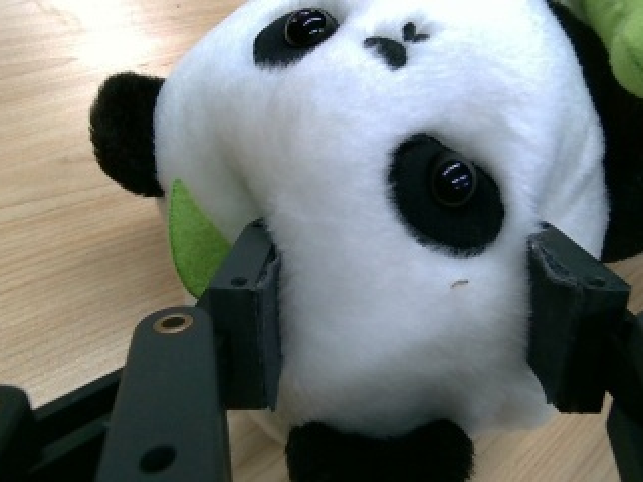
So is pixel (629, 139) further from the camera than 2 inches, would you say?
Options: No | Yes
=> Yes
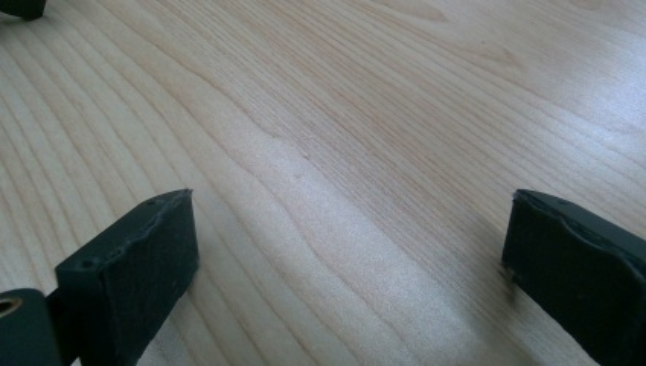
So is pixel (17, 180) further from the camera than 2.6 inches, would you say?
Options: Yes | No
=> Yes
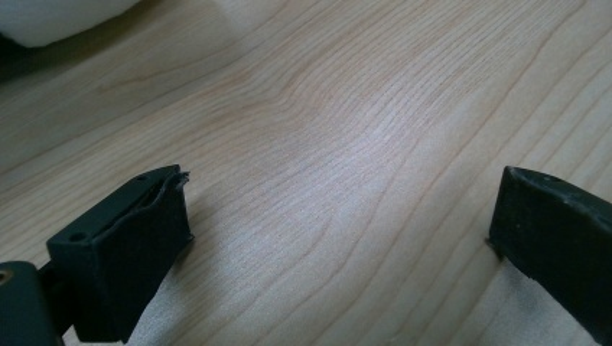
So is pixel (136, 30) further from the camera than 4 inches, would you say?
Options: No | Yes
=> Yes
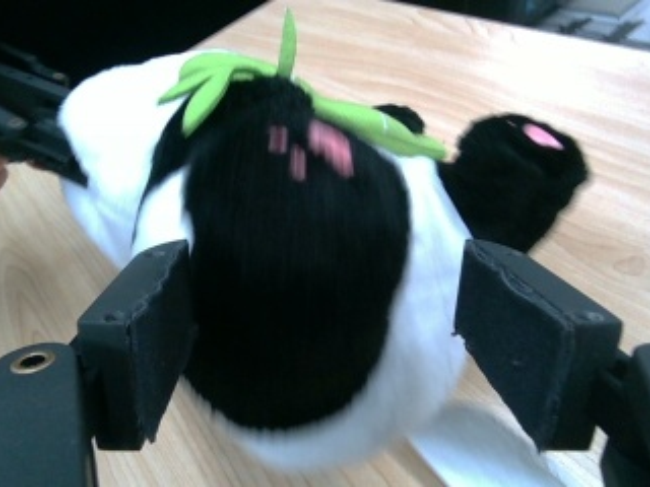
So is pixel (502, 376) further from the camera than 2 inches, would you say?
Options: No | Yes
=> Yes
